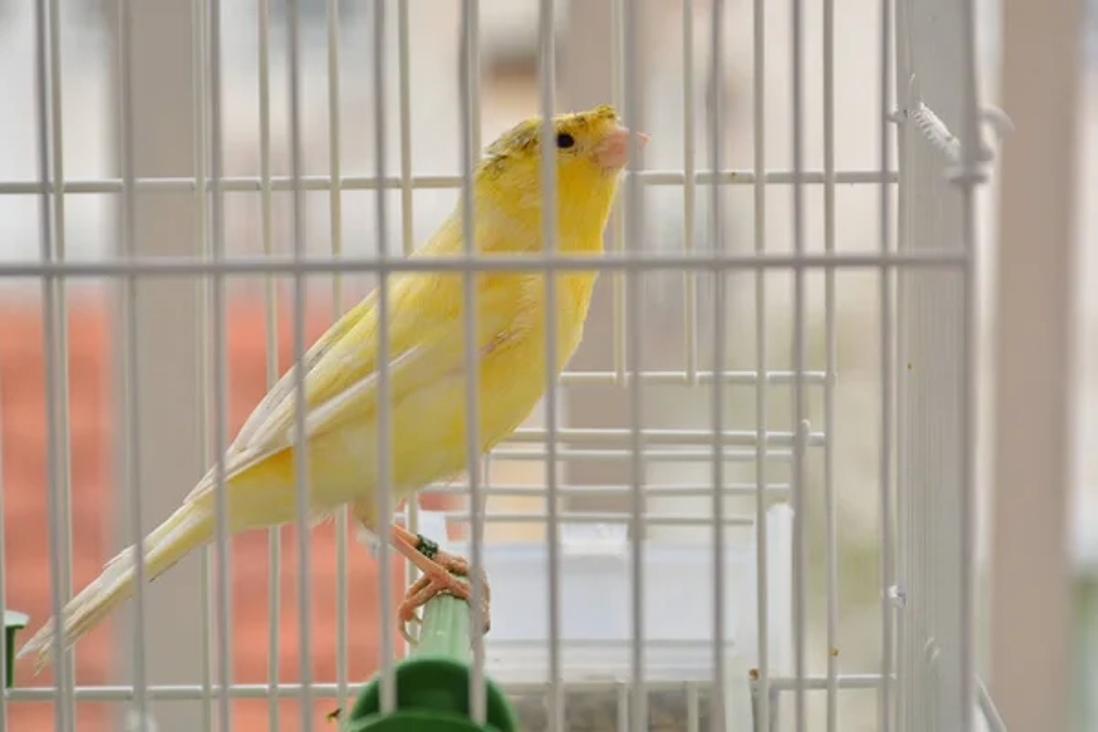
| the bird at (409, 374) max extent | 0.130 m |
